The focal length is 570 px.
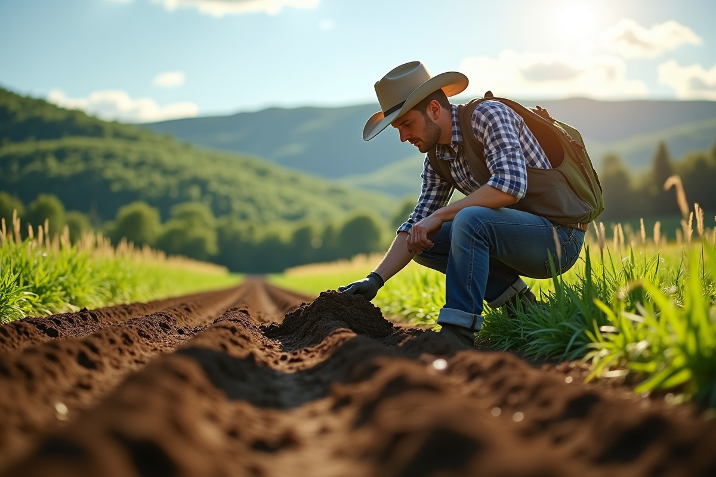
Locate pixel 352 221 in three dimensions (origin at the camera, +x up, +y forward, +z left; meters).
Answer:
(2.28, 76.31, 0.68)

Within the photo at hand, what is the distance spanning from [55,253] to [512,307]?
22.3ft

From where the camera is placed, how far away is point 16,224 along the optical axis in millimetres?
7391

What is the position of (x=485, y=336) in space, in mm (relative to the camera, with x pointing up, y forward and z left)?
(-778, 4508, -1010)

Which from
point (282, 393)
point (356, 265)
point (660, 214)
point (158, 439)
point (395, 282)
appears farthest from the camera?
point (660, 214)

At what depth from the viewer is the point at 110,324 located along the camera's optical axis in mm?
5789

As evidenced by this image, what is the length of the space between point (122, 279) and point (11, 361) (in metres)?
8.37

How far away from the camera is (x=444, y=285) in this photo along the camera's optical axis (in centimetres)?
683

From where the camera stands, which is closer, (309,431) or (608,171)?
(309,431)

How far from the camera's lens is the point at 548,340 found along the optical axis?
3.60 meters

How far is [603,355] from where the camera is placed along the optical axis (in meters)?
2.94

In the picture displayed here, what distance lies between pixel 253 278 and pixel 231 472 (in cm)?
4689

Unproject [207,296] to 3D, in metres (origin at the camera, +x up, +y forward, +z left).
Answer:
(-1.35, 13.31, 3.53)

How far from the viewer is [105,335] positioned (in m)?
3.57

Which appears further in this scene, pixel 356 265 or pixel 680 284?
pixel 356 265

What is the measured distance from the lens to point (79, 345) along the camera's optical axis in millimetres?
3109

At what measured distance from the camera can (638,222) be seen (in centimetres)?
4784

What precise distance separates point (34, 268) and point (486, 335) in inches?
226

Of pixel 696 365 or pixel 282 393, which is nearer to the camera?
pixel 696 365

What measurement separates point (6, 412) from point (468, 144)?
3.28 meters

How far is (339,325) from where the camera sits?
429 cm

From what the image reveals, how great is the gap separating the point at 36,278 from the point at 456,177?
202 inches

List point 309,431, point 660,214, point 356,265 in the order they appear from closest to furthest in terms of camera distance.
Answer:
point 309,431 → point 356,265 → point 660,214
